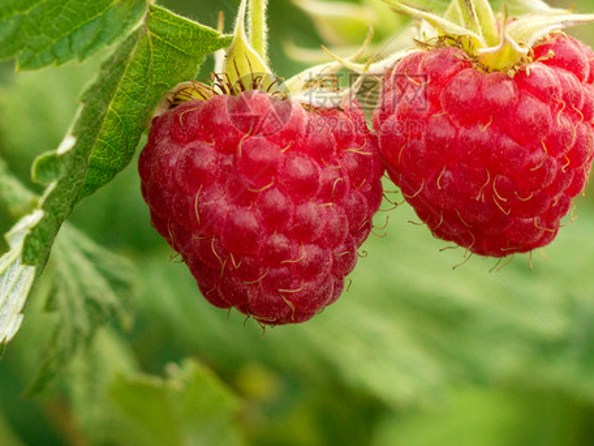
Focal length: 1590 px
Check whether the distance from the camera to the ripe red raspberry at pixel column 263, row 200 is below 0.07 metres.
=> Nope.
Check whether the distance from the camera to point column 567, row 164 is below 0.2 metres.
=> Yep.
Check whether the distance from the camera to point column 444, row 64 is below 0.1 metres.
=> Nope.
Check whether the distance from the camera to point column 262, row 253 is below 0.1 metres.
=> Nope.
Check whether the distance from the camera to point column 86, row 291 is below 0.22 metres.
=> Yep.
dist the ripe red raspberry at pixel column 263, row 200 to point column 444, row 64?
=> 2.0 centimetres.
